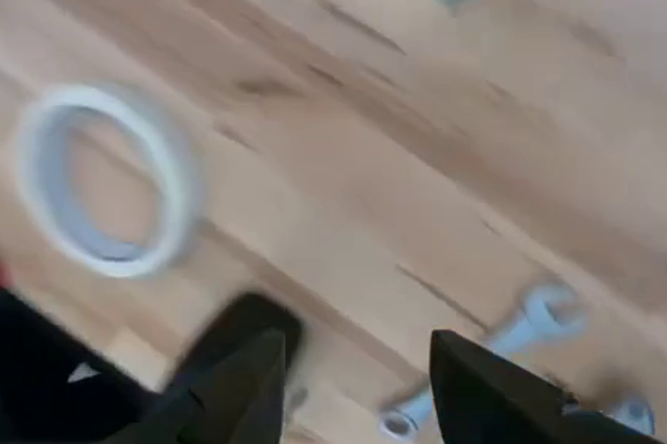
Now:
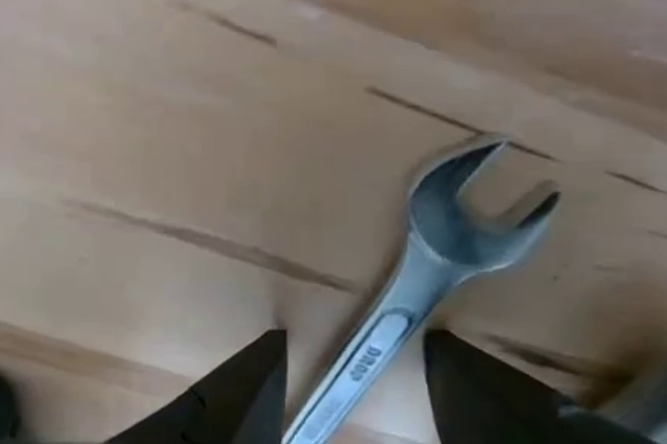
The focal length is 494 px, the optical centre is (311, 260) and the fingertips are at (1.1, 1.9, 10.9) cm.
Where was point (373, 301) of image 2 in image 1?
[491, 334]
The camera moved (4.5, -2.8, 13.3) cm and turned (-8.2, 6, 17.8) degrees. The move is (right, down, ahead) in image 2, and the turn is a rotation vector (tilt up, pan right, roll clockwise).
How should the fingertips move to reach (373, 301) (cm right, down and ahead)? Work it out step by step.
Match in image 1: (491, 334)
Lens distortion: small
Without the rotation = (491, 334) rotated by (8.2, -6, -17.8) degrees = (437, 214)
Disparity in y = 214 - 301 = -87 px
Pixels from centre = 214 - 260 = -46 px
Depth = (focal length * move down - pixels from centre * move ahead) / disparity = (494 * (-2.8) - (-46) * 13.3) / (-87) = (-1383.2 - (-611.8)) / (-87) = -771.4 / (-87) = 8.9 cm
Right of the camera = (x - centre x) * depth / focal length = (373 - 311) * 8.9 / 494 = 1.1 cm
Down from the camera = (y - centre y) * depth / focal length = (301 - 260) * 8.9 / 494 = 0.7 cm
Offset = (right, down, depth) - fingertips = (1.1, 0.7, 8.9) - (1.1, 1.9, 10.9) = (0.0, -1.2, -2.0) cm
Between the fingers? maybe
